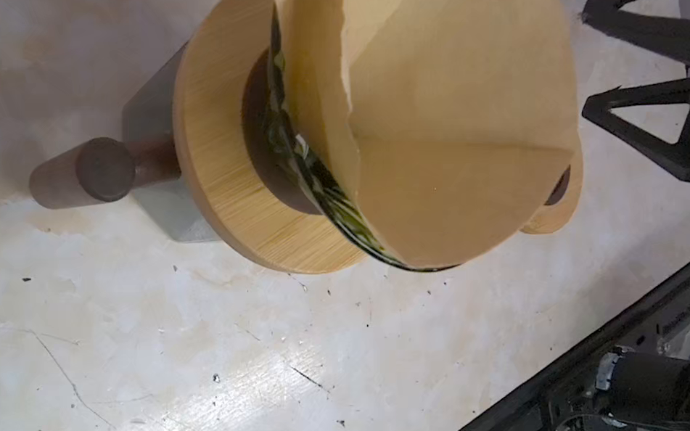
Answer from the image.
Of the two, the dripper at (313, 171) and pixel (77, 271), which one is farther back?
Pixel (77, 271).
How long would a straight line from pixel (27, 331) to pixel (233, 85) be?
Approximately 14.8 centimetres.
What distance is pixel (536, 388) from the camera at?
Approximately 44.0 centimetres.
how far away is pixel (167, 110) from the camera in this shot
Approximately 25.2 centimetres.
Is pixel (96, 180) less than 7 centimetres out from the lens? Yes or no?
No.
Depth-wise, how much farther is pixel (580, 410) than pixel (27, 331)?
Approximately 24.9 centimetres.
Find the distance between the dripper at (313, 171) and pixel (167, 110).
Approximately 16.9 centimetres.
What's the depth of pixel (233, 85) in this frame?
Approximately 16.1 centimetres.
